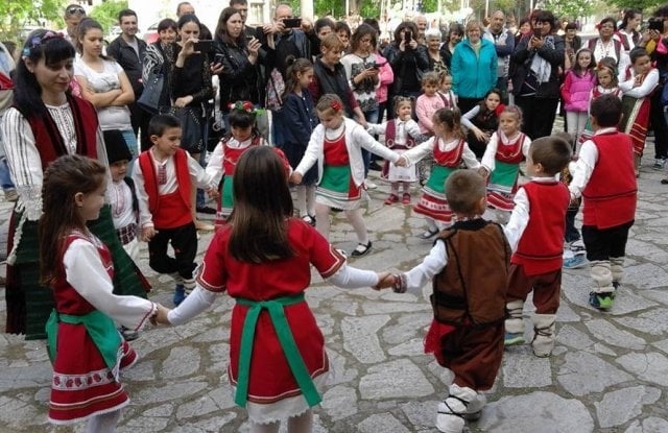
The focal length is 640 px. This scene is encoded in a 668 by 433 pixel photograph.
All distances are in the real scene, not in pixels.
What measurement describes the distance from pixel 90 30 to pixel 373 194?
359 cm

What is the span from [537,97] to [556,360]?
536cm

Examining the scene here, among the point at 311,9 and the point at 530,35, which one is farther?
the point at 311,9

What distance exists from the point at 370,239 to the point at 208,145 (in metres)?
2.27

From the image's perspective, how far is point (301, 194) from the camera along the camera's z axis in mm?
6461

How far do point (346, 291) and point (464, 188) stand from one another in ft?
6.96

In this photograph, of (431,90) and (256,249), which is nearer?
(256,249)

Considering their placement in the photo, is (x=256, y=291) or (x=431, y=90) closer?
(x=256, y=291)

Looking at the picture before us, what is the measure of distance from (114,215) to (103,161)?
0.62 metres

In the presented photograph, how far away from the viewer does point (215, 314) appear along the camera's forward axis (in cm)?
446

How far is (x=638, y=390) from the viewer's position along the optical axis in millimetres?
3375

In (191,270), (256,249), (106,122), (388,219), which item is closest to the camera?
(256,249)

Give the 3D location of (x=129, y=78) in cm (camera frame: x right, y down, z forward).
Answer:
(-213, -144, 670)

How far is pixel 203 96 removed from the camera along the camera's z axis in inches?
240

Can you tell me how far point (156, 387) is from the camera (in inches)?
141

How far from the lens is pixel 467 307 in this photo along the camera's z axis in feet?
9.52

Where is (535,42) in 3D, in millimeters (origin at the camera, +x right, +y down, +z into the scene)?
(2540, -2192, 8070)

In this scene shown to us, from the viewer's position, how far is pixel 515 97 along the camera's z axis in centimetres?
861

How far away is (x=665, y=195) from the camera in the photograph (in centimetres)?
711

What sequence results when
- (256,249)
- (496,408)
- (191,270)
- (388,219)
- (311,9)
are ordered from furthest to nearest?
1. (311,9)
2. (388,219)
3. (191,270)
4. (496,408)
5. (256,249)

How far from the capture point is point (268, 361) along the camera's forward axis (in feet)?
7.69

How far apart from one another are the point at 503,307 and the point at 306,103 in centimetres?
378

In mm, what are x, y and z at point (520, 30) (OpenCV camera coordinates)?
(2906, -2898, 10008)
